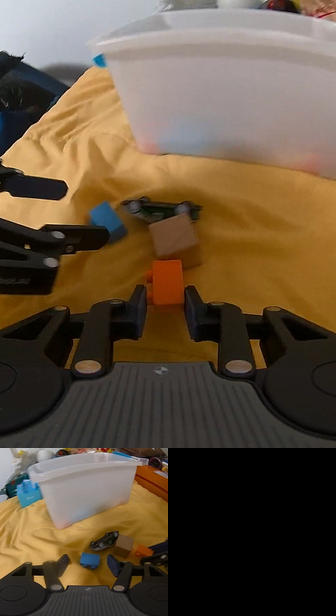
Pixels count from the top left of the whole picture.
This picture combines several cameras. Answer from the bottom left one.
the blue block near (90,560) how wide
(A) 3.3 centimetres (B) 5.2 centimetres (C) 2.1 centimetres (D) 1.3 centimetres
(A) 3.3 centimetres
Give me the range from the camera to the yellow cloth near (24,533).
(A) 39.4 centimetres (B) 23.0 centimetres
(B) 23.0 centimetres
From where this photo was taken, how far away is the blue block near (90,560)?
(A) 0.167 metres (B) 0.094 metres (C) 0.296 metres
(A) 0.167 metres
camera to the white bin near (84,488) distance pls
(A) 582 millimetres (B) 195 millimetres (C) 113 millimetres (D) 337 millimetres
(B) 195 millimetres
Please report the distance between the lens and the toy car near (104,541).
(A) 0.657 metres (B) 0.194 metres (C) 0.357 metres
(B) 0.194 metres
